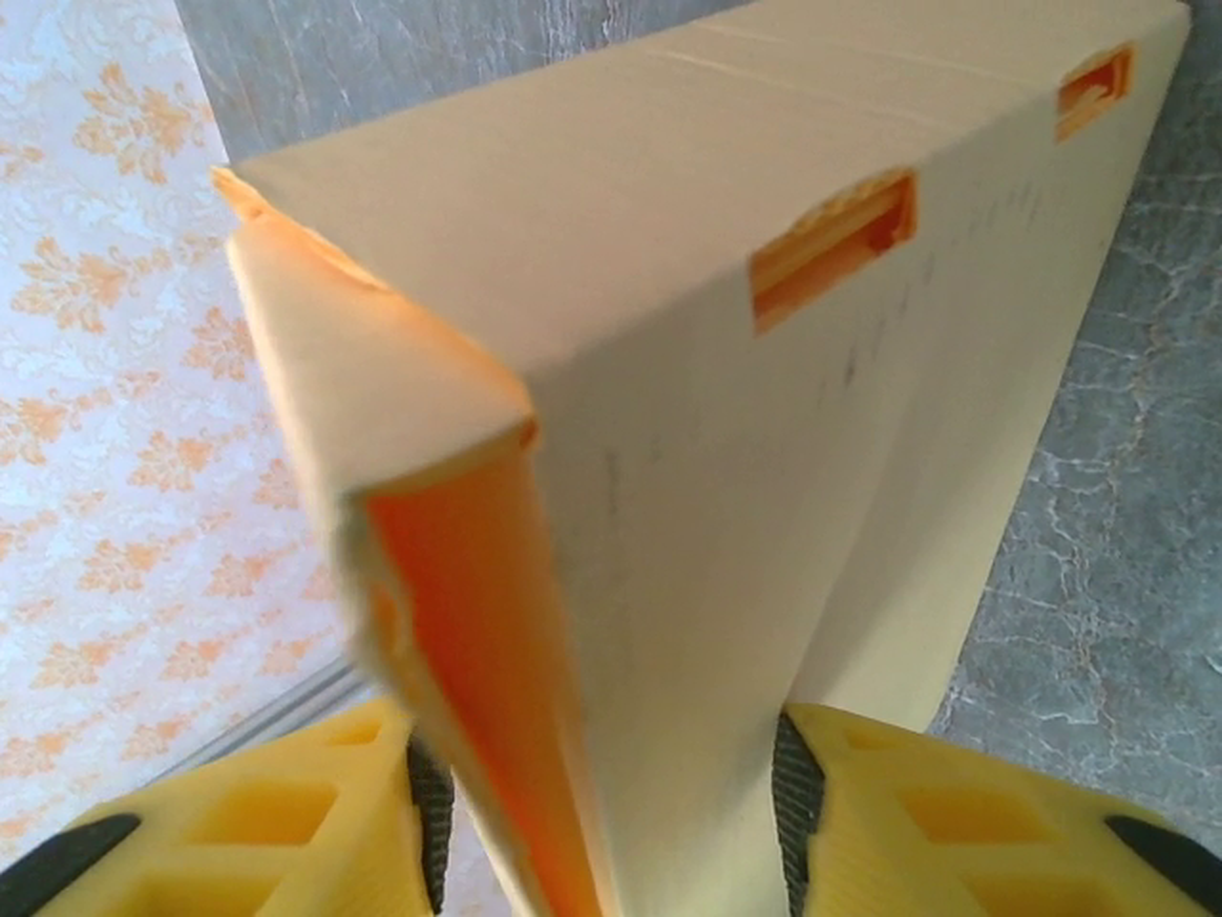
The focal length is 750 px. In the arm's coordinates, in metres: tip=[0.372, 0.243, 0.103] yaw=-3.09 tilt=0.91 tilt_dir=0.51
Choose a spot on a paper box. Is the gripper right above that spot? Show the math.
Paper box: at (663, 342)
Where the gripper would land: (989, 417)
Gap right in the image ≈ 0.002 m
Gap up in the image ≈ 0.062 m
Image right, in the arm's axes = (cos(yaw), sin(yaw)) = (cos(-3.09), sin(-3.09)) = (-0.999, -0.052)
Image up, in the arm's axes = (-sin(yaw), cos(yaw)) = (0.052, -0.999)
Move = gap right · image right + gap up · image up = 0.002 · (-0.999, -0.052) + 0.062 · (0.052, -0.999) = (0.001, -0.062) m
New position = tip + move = (0.372, 0.243) + (0.001, -0.062) = (0.373, 0.181) m
Length of the move = √(0.001² + (-0.062)²) = 0.062 m
Lined up (within 0.02 m)? 0.062 ≥ 0.02, so no
